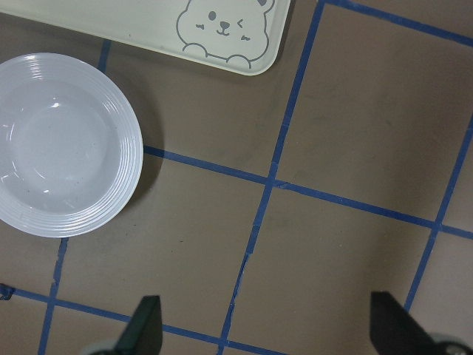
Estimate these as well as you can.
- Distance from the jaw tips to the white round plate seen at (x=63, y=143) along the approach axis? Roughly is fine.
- Around 29 centimeters
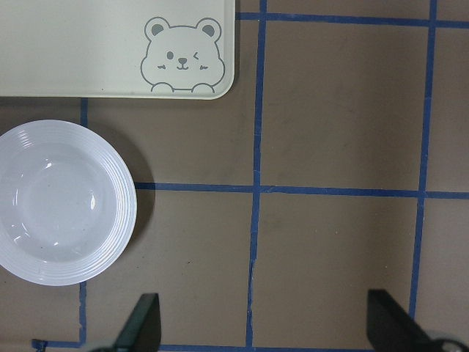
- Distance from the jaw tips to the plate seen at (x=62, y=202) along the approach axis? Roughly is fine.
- Around 32 centimeters
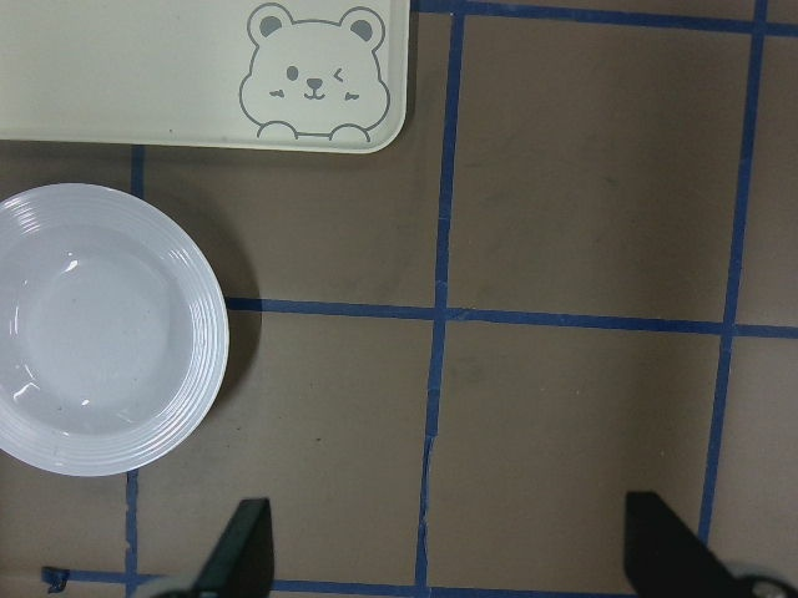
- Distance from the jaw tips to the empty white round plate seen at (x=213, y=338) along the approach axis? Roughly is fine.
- Around 29 centimeters
